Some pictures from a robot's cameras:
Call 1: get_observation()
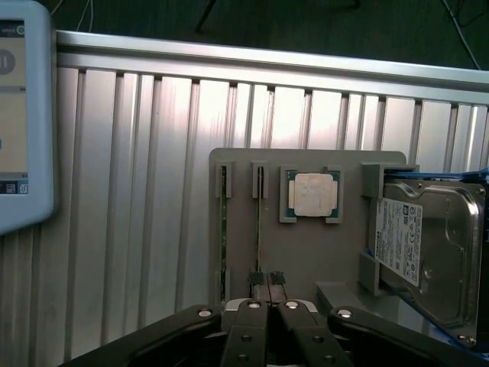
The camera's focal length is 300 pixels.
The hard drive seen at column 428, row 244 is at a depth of 21.3 cm.
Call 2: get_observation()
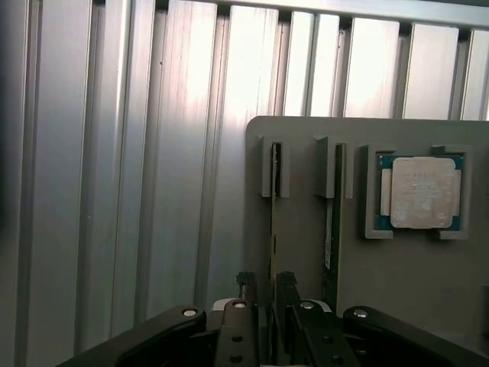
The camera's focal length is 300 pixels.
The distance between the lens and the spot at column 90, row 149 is 19.6 cm.
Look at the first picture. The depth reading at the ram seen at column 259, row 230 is 30.7 cm.
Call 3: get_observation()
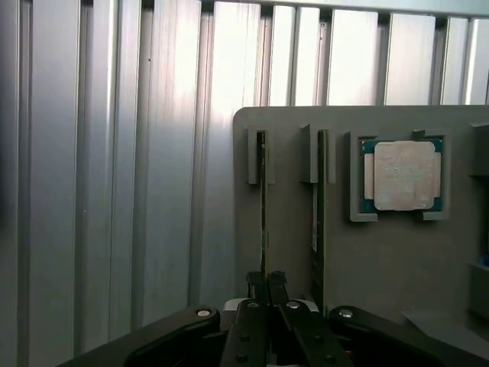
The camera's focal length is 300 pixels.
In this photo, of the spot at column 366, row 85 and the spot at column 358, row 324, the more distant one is the spot at column 366, row 85.
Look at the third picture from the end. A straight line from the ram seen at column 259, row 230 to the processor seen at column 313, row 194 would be 6.6 cm long.
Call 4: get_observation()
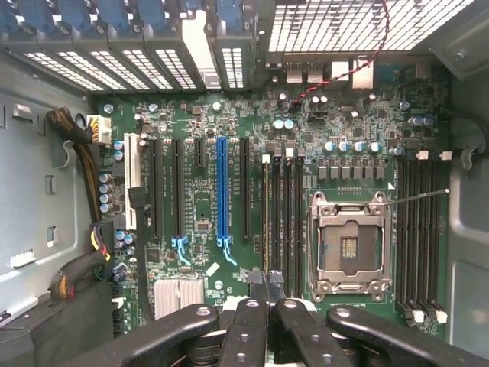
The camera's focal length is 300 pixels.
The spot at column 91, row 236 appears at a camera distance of 27.7 cm.
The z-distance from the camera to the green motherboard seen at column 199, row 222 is 28.1 cm.
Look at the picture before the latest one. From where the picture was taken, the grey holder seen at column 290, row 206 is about 19.8 cm away.
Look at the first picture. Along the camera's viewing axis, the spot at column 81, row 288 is 32.6 cm out.
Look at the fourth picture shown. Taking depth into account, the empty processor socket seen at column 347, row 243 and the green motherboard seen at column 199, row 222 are 13.8 cm apart.
